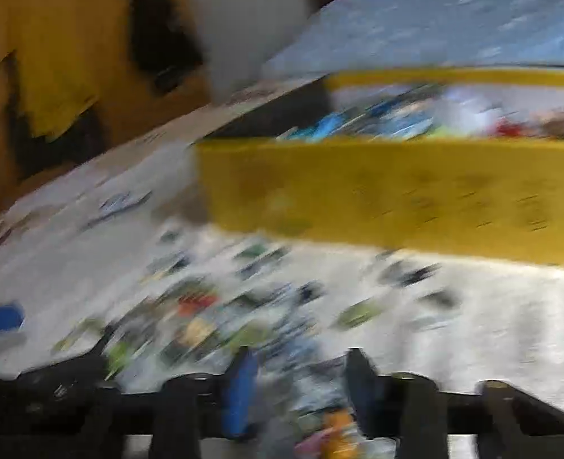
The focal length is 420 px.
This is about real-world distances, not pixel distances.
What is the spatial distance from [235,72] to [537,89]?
7.929 ft

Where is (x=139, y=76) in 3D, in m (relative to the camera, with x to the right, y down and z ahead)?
(-0.859, -0.924, 2.329)

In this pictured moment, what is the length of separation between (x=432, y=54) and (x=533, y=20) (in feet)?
1.245

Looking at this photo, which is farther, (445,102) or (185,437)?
(445,102)

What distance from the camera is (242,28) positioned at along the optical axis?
2.434 metres

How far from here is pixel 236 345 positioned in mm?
257

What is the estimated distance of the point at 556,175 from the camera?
229mm

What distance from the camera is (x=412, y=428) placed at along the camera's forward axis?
0.070 m

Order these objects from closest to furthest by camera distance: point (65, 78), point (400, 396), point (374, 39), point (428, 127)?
point (400, 396)
point (428, 127)
point (374, 39)
point (65, 78)

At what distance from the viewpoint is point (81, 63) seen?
1.985 meters

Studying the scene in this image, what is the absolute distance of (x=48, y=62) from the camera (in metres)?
1.732

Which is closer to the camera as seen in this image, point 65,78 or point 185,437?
point 185,437

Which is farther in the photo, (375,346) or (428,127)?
(428,127)

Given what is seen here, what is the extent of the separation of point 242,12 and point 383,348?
101.74 inches

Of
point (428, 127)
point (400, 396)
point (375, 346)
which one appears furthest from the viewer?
point (428, 127)

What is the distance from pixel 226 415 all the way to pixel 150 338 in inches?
8.44

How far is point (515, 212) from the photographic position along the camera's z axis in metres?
0.256

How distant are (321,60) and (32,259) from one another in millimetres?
1234

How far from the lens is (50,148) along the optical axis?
1870 mm

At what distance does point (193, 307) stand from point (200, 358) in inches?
2.20

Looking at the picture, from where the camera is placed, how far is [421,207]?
0.959 feet

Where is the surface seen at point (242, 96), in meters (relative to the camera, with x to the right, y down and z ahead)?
(-0.135, -0.443, 1.358)

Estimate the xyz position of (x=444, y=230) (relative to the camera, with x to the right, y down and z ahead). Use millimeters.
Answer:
(118, 0, 292)
